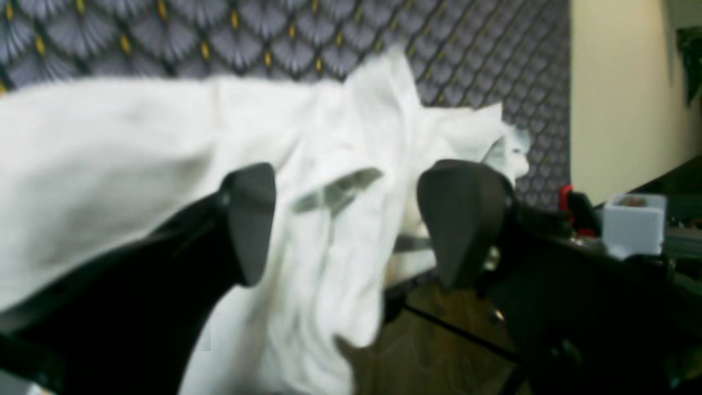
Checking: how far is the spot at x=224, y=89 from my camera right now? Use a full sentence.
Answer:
Measured from the camera, the spot at x=224, y=89 is 6.9 inches away.
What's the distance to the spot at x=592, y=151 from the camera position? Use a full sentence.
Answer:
The distance between the camera and the spot at x=592, y=151 comes out to 17.1 inches.
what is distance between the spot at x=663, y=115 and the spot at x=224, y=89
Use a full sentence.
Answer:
A string stretched from the spot at x=663, y=115 to the spot at x=224, y=89 would measure 32.2 inches.
